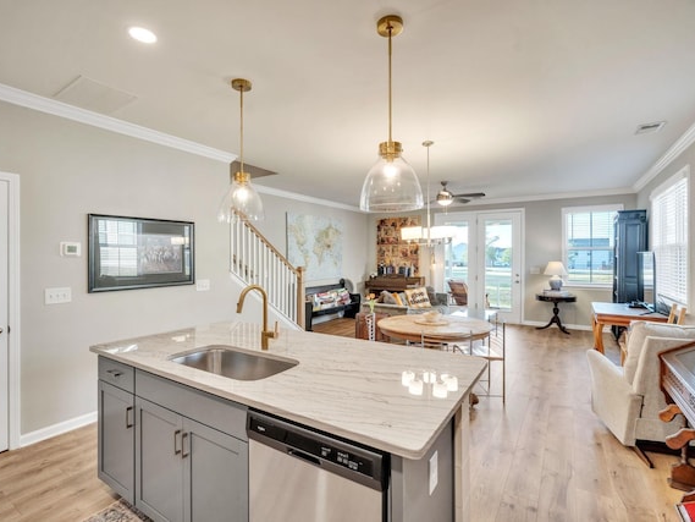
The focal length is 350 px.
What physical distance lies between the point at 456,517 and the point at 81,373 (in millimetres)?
3080

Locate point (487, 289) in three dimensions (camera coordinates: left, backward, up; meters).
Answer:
(-2.94, -7.30, -0.59)

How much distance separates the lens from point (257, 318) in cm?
451

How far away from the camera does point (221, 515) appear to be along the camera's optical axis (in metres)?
1.46

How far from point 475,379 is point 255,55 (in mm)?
2145

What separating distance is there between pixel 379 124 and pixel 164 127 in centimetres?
197

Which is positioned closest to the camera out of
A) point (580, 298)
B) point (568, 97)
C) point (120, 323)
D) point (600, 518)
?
point (600, 518)

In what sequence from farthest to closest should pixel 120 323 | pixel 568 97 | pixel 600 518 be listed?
1. pixel 120 323
2. pixel 568 97
3. pixel 600 518

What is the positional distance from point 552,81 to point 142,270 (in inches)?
144

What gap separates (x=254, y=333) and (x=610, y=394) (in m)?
2.73

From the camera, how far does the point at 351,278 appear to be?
27.3ft

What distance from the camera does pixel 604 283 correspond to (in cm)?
628

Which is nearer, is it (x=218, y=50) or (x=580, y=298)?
(x=218, y=50)

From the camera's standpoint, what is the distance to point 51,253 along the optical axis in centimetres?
279

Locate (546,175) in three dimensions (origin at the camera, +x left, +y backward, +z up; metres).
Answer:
(-2.90, -5.08, 1.24)

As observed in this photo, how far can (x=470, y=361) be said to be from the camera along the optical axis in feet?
5.69

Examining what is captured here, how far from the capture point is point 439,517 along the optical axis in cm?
130

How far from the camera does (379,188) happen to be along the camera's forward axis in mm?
1862

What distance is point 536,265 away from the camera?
678 cm

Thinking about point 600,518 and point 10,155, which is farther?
point 10,155

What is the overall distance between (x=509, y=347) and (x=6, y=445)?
559 cm

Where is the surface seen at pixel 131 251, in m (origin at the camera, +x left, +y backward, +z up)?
(1.96, -3.23, 0.09)
